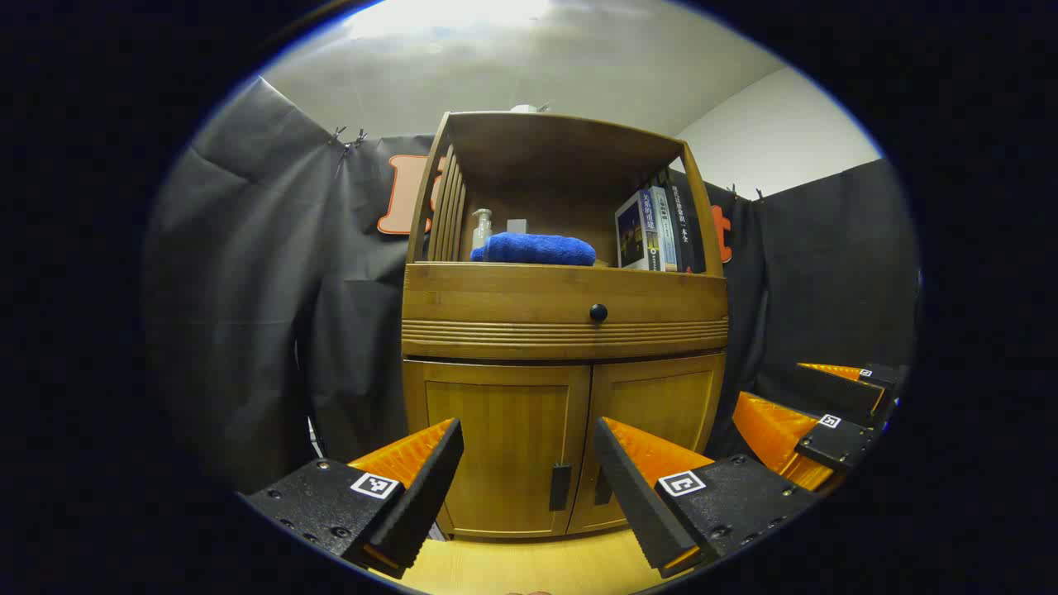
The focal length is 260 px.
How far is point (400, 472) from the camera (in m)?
0.08
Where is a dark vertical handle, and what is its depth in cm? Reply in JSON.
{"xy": [559, 472], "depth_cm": 31.5}
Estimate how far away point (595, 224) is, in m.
0.73
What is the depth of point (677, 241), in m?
0.46
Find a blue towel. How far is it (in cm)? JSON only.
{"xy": [531, 249], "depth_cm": 37.8}
